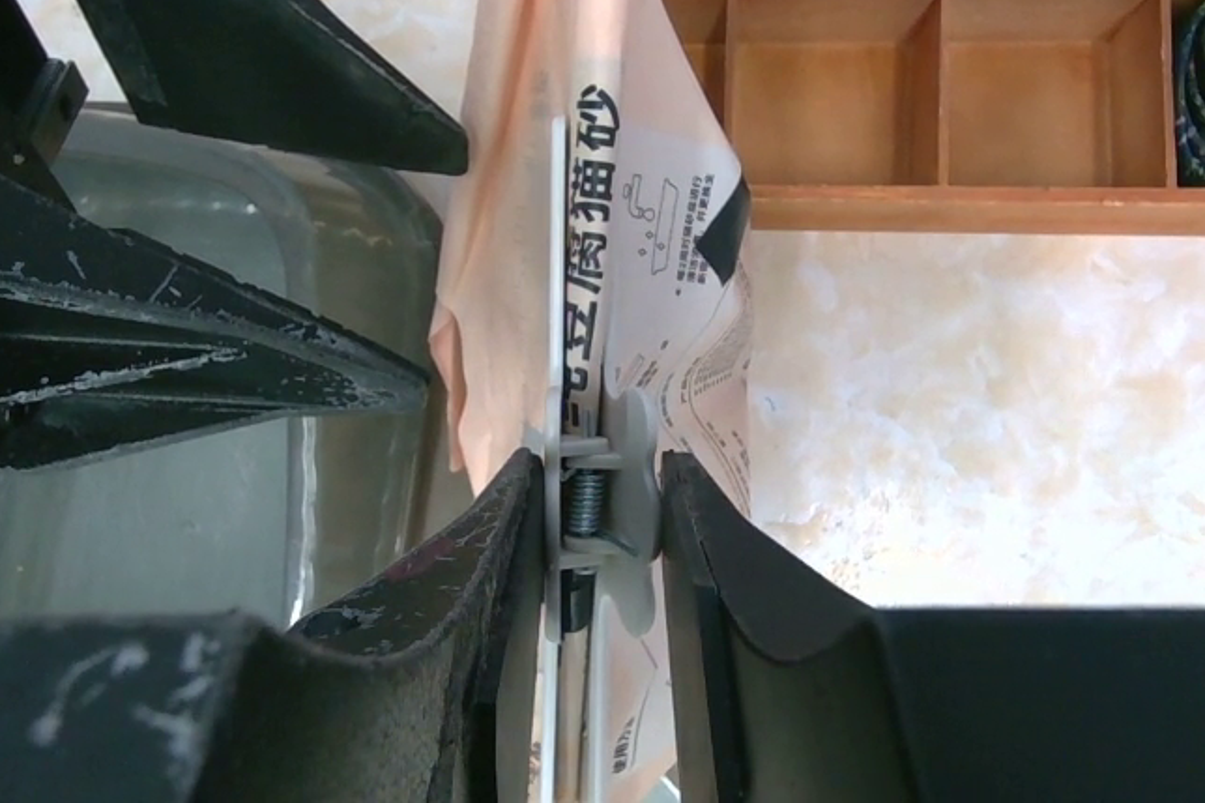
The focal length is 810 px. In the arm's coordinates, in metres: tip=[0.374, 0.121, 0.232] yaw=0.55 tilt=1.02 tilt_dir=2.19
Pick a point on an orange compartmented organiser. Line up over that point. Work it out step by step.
Orange compartmented organiser: at (938, 102)
Spot straight below the gripper: (611, 470)
Gap right in the image ~ 0.109 m
Gap up in the image ~ 0.147 m
Image right, in the arm's axes = (cos(yaw), sin(yaw)) = (cos(0.55), sin(0.55)) = (0.853, 0.523)
Image up, in the arm's axes = (-sin(yaw), cos(yaw)) = (-0.523, 0.853)
Move = gap right * image right + gap up * image up = 0.109 * (0.853, 0.523) + 0.147 * (-0.523, 0.853) = (0.016, 0.182) m
New position = tip + move = (0.374, 0.121) + (0.016, 0.182) = (0.390, 0.303) m
Distance to move = sqrt(0.016**2 + 0.182**2) = 0.183 m
Already lined up (within 0.02 m)? 0.183 >= 0.02, so no
